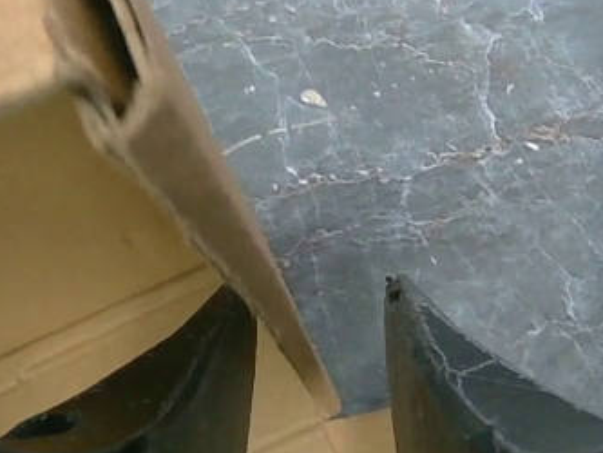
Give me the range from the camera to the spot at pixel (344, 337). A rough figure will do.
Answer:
About 22 centimeters.
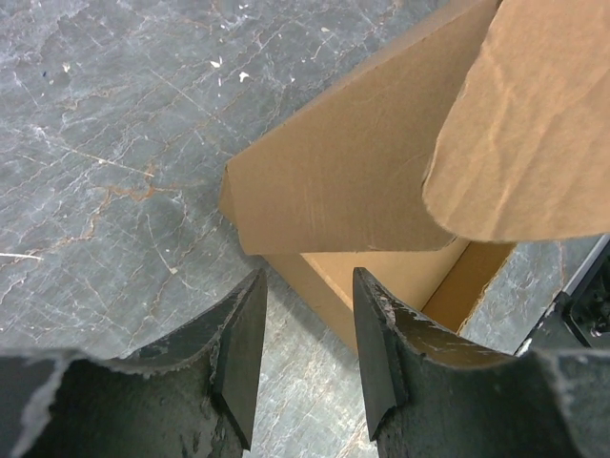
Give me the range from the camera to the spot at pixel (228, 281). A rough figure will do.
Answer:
About 27 centimeters.
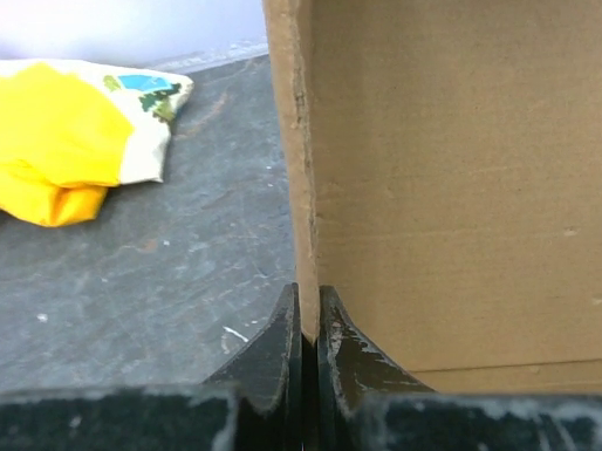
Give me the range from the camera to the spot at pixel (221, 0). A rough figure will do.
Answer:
About 55 centimeters.
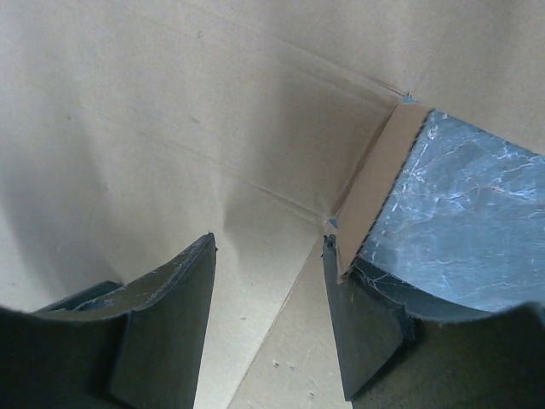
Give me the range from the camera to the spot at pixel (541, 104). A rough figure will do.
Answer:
About 12 centimeters.
